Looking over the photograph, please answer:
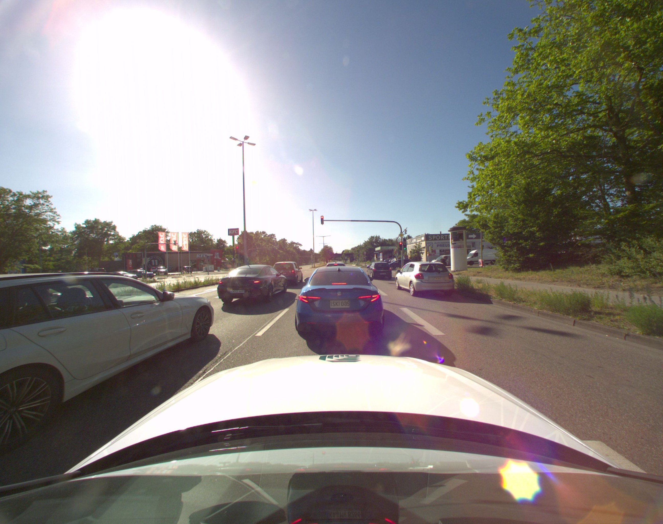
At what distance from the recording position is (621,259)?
9.50 metres

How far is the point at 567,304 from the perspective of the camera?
6.17m

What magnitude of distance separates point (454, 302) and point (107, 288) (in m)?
9.56

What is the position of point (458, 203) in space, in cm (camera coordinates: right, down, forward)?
(1224, -568, 2487)

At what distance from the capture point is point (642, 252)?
944 centimetres

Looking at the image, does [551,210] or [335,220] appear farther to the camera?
[335,220]

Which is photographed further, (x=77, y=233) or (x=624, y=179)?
(x=77, y=233)

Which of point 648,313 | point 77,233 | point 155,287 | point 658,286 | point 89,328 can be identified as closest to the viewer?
point 89,328

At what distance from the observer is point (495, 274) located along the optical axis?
1578cm

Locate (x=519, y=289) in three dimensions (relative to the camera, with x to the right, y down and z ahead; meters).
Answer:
(7.04, 1.10, 9.53)

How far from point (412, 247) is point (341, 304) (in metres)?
63.7

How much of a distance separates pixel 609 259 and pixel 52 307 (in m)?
16.0

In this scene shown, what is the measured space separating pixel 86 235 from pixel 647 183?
10926cm

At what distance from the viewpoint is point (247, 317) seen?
22.7 feet

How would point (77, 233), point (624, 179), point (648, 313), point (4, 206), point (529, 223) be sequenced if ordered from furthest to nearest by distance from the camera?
point (77, 233) > point (4, 206) > point (529, 223) > point (624, 179) > point (648, 313)

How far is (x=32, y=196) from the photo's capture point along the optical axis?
21.6 m

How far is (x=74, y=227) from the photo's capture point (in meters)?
73.9

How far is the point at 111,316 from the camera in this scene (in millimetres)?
3039

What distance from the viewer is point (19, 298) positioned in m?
2.32

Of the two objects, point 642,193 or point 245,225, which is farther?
point 245,225

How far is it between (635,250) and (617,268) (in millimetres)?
815

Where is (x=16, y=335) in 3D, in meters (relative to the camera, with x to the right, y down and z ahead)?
(-2.78, 0.64, 2.16)

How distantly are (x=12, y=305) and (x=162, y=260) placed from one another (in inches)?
3122
